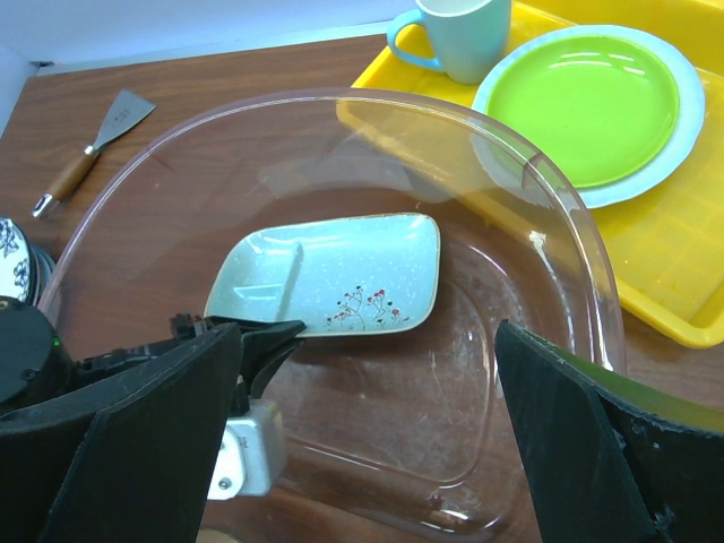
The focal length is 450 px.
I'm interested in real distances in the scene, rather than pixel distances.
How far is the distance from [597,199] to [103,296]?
422 millimetres

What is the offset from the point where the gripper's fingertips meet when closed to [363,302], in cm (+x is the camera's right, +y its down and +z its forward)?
(-0.5, 0.4, 26.2)

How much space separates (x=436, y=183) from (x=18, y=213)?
2.156 feet

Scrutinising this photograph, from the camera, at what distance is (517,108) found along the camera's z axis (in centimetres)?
40.4

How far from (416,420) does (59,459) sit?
1.135 ft

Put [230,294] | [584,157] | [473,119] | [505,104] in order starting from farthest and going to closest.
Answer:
[230,294] → [505,104] → [584,157] → [473,119]

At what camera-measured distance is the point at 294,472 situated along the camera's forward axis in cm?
40.7

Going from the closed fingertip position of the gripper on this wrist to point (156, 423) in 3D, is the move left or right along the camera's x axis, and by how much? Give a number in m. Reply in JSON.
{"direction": "left", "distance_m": 0.043}

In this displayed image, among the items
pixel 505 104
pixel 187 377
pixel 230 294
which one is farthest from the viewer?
pixel 230 294

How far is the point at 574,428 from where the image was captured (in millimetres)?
92

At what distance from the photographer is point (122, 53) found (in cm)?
70.0

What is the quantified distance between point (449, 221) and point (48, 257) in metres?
0.524

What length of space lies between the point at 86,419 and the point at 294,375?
1.221 feet

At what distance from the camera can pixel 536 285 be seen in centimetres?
38.2

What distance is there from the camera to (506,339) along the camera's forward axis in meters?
0.139

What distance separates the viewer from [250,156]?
0.389 meters

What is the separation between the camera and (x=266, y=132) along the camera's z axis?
1.191ft

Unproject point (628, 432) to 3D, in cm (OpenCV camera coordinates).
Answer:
(4.2, 2.5, 7.3)

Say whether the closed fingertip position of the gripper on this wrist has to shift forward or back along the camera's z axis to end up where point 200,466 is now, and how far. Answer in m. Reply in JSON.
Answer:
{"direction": "back", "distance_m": 0.035}

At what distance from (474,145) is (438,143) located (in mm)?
33

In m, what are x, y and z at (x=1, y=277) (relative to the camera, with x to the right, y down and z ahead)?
(-0.476, -0.001, 0.566)

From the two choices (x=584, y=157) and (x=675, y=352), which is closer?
(x=675, y=352)

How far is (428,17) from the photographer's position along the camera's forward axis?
0.383m

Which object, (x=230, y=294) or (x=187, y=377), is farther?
(x=230, y=294)

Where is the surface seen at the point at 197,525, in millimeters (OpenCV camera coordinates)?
(-45, 64, 113)

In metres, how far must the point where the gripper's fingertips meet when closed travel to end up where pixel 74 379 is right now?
0.170

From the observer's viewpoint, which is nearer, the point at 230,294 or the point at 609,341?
the point at 609,341
